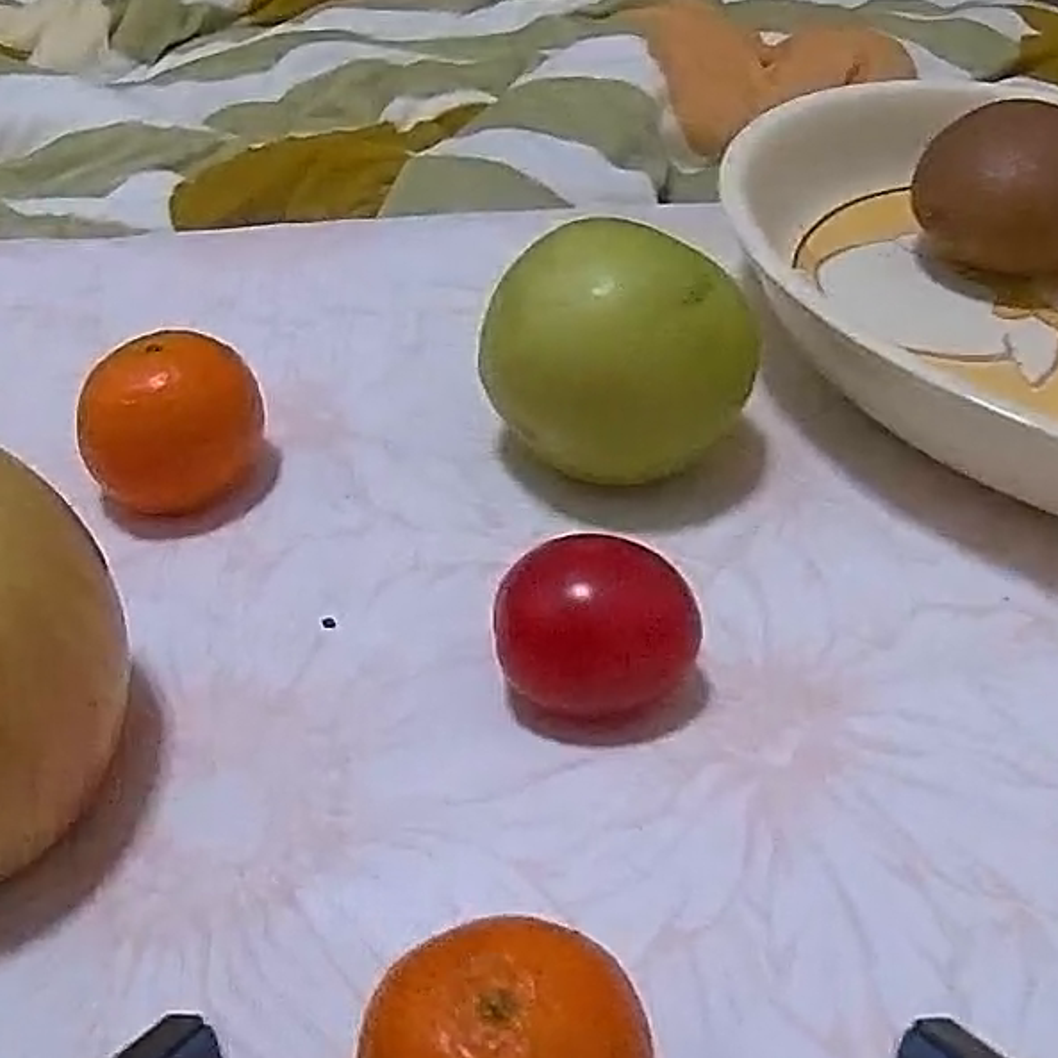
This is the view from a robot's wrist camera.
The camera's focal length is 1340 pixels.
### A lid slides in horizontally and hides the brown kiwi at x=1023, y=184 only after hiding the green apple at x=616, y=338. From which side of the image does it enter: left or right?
left

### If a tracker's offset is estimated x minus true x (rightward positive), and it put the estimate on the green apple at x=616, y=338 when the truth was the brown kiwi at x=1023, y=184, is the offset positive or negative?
negative

